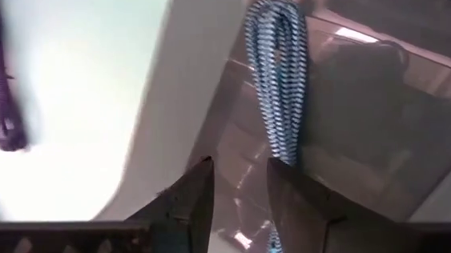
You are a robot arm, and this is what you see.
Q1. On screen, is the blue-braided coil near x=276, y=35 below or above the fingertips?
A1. Above.

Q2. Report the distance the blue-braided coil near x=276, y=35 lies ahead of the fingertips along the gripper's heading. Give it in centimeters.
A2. Approx. 4 centimeters.

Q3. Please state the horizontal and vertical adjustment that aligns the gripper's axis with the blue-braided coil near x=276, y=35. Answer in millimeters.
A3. 19 millimeters to the right; 52 millimeters up.

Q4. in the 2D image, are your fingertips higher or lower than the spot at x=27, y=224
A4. Higher.

